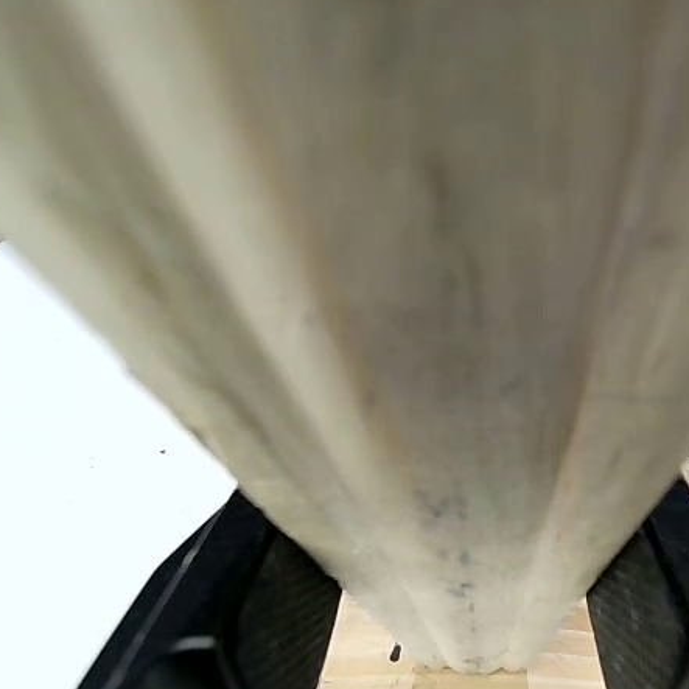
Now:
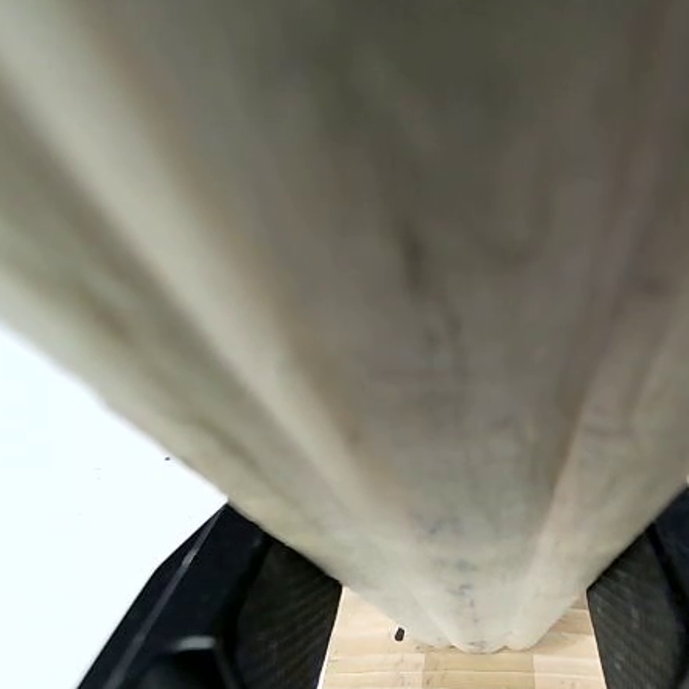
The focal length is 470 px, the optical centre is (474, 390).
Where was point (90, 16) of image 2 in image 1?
out of view
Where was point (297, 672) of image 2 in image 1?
on the gripper
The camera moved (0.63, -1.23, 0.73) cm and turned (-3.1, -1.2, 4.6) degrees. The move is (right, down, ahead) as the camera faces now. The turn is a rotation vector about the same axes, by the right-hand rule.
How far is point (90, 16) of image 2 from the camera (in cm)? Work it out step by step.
Match in image 1: out of view, so can't triangulate
Estimated depth ≈ 2.8 cm
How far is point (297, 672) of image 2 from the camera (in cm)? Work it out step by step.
Match in image 1: it moves with the camera, so can't triangulate
Estimated depth ≈ 6.7 cm
